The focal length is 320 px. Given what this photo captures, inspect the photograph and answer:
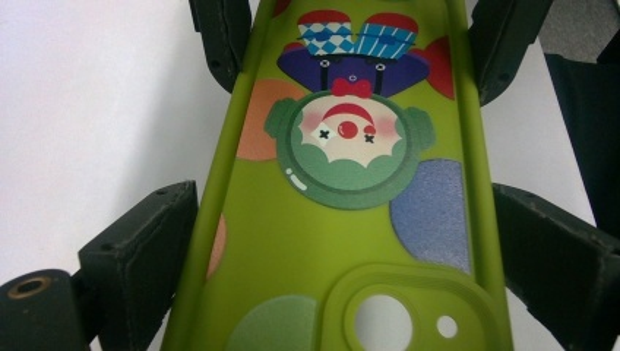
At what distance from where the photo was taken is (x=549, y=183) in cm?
18.4

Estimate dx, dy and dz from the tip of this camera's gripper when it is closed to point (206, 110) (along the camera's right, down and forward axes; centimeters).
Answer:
(-7.6, -5.0, 9.2)

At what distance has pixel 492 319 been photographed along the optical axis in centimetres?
7.1

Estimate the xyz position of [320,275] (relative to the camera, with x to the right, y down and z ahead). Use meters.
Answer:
(0.003, 0.025, 0.080)

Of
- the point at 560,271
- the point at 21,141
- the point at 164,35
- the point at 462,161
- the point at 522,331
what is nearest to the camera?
the point at 560,271

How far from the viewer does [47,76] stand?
0.219 meters

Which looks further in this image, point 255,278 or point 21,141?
point 21,141

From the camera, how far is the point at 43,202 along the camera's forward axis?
0.183 m

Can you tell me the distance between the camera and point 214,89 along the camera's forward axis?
0.696 feet

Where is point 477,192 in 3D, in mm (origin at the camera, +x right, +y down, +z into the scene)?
(45, 4, 85)

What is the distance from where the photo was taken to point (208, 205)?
0.255 ft

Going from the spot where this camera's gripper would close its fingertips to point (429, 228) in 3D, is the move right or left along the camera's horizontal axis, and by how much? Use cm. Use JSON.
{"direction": "right", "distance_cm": 2.2}

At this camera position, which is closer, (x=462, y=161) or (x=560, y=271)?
(x=560, y=271)

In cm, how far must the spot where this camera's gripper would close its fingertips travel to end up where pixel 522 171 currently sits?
13.9

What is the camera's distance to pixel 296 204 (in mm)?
89

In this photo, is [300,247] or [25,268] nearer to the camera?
[300,247]

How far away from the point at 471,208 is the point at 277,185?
54 mm

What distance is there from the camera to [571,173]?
0.612 ft

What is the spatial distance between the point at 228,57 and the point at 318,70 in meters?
0.029

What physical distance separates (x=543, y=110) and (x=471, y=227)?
0.171 m

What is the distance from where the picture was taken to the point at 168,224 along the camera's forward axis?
7.3 centimetres

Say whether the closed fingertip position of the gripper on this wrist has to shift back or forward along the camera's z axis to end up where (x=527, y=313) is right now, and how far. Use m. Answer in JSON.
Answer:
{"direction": "forward", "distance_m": 0.046}

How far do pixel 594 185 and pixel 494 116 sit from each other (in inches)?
5.57

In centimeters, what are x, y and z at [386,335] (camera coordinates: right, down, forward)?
(3.8, 7.8, 15.5)

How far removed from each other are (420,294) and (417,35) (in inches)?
3.38

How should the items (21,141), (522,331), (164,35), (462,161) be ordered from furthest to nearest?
(164,35), (21,141), (522,331), (462,161)

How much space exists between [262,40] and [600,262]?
0.112 meters
